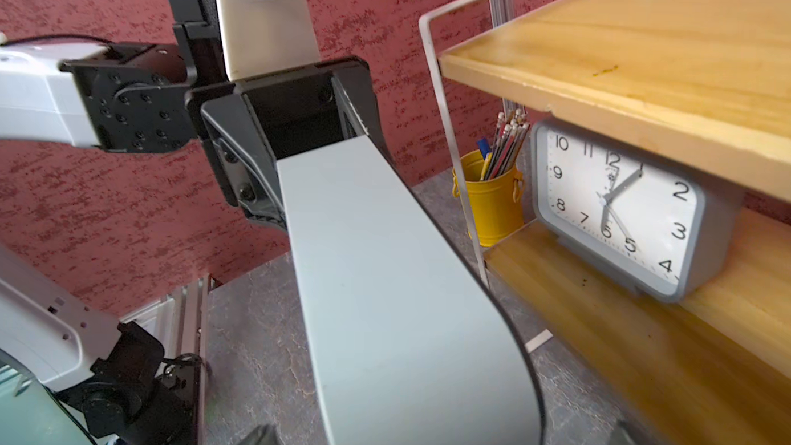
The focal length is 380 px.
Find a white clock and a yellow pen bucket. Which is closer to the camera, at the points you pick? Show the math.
White clock: at (641, 213), depth ≈ 27.4 cm
Yellow pen bucket: at (493, 196), depth ≈ 55.4 cm
Depths: 27.4 < 55.4
Closer to the camera: white clock
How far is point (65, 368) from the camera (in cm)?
37.4
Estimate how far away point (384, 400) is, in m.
0.071
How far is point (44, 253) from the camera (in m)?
0.618
